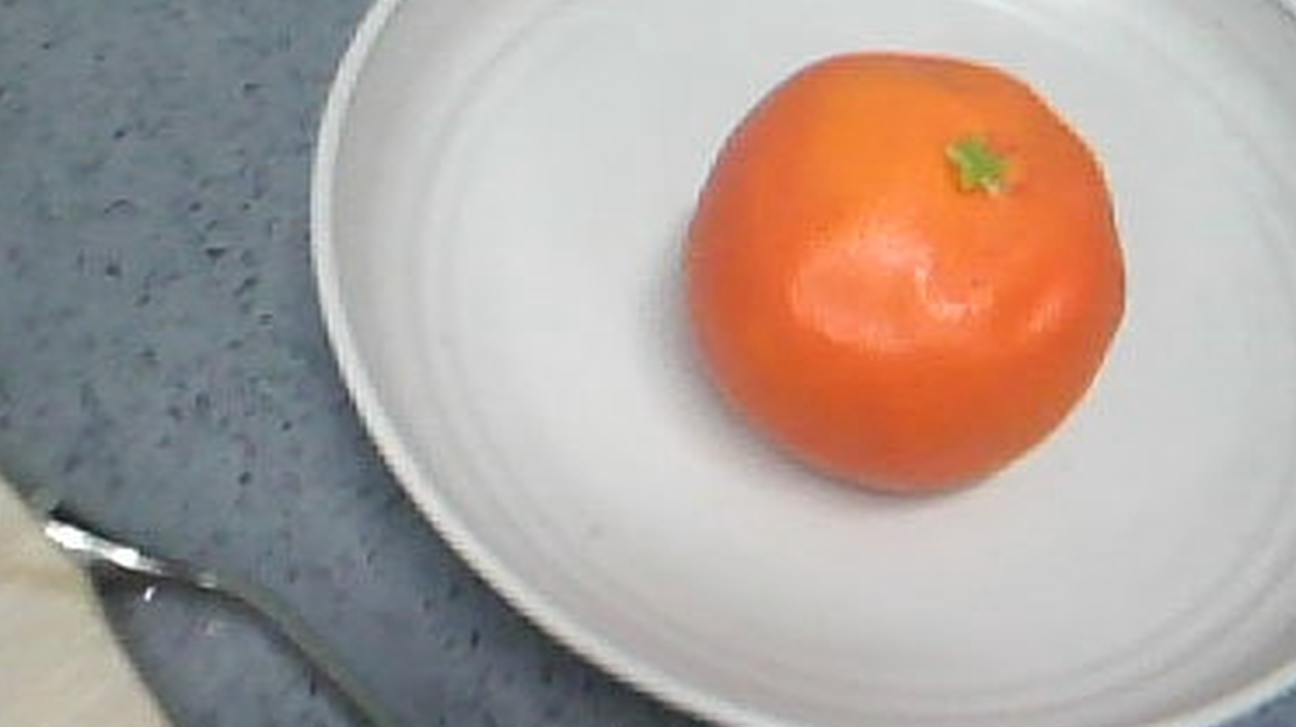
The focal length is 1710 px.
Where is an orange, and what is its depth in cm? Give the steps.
Position in the image: (899, 239)
Opposite edges: (749, 113), (1058, 422)
Size in pixels = sqrt((1058 - 749)**2 + (422 - 113)**2) = 437 px
Physical size ~ 6.8 cm
Distance from the camera = focal length * physical size / size in pixels = 1710 * 6.8 / 437 = 26.6 cm
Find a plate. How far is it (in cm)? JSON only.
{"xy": [543, 85], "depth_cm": 31.9}
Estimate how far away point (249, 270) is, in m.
0.296
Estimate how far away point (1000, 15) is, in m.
0.352
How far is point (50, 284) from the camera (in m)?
0.286
